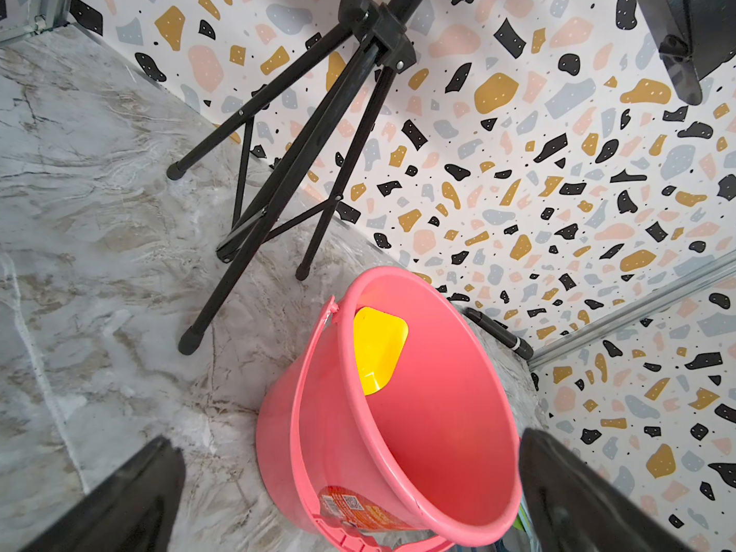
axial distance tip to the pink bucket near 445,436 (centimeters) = 17.9
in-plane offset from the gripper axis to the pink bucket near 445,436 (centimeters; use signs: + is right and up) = [9.7, -23.2]
